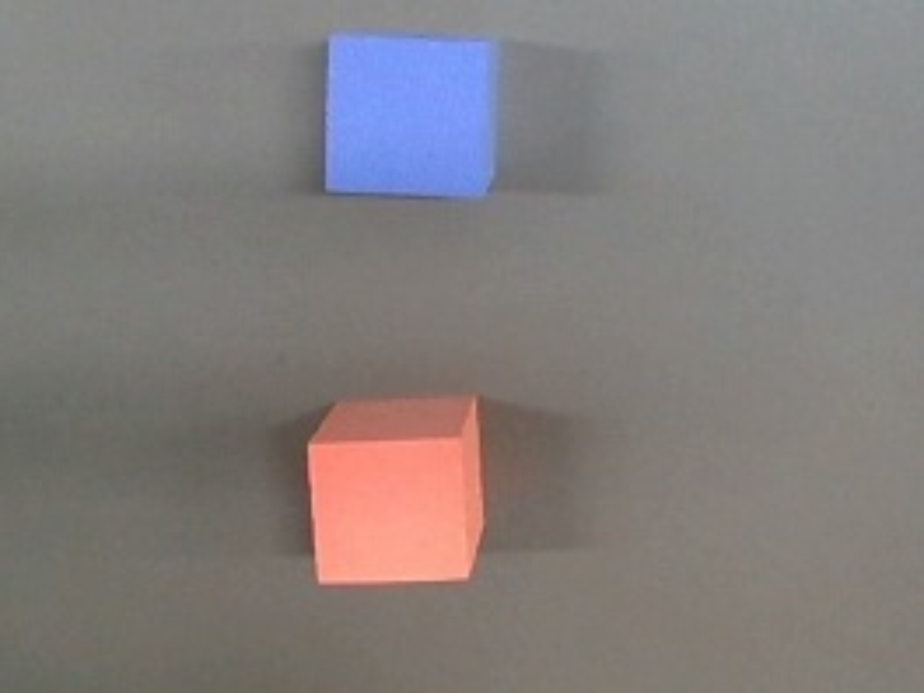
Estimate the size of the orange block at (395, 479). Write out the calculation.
True size ≈ 7.6 cm
Edge pixels: (392, 399), (399, 581)
Apparent size = √((399 - 392)² + (581 - 399)²) = 182 px
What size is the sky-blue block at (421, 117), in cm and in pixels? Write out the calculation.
True size ≈ 6.4 cm
Edge pixels: (327, 117), (495, 117)
Apparent size = 495 - 327 = 168 px
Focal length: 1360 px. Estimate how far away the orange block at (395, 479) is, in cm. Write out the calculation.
Distance = focal length · true size / apparent size = 1360 · 7.6 / 182 = 56.8 cm
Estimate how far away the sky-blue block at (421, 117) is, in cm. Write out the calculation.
Distance = focal length · true size / apparent size = 1360 · 6.4 / 168 = 51.8 cm
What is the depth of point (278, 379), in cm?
59.4
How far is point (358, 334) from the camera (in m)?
0.591
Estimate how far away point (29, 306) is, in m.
0.587
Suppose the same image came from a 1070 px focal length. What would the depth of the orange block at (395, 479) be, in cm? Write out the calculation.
Distance = focal length · true size / apparent size = 1070 · 7.6 / 182 = 44.7 cm
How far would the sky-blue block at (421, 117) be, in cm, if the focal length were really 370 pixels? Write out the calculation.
Distance = focal length · true size / apparent size = 370 · 6.4 / 168 = 14.1 cm
